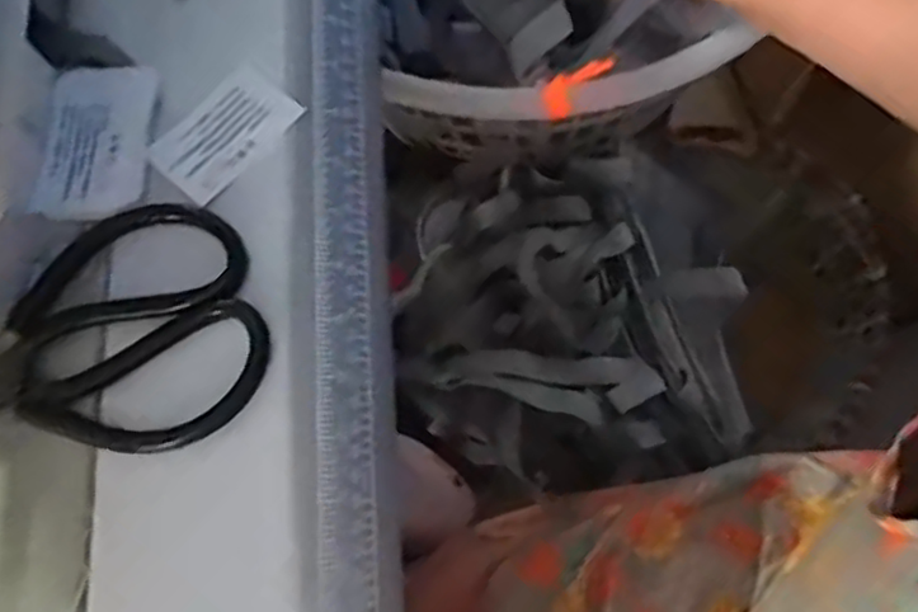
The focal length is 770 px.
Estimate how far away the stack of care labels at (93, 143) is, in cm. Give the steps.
Endpoints: (90, 68), (90, 222)
Physical size: about 7.0 cm
Apparent size = 222 - 68 = 154 px
Depth = focal length * physical size / apparent size = 770 * 7.0 / 154 = 35.0 cm
